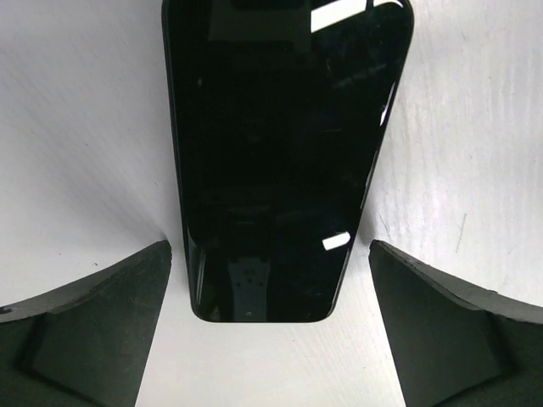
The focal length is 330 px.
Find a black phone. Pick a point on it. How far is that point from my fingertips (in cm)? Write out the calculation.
Where the fingertips would meet: at (269, 247), depth ≈ 14.9 cm
Black phone: at (283, 85), depth ≈ 10.1 cm
Forward = object depth - fingertip depth = 10.1 - 14.9 = -4.8 cm
Right of the fingertips ≈ 0.5 cm
Down from the fingertips ≈ -5.5 cm
Distance = √(forward² + right² + down²) = √((-4.8)² + 0.5² + (-5.5)²) = 7.3 cm
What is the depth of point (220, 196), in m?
0.12
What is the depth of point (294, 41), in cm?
9.4
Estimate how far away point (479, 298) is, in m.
0.08
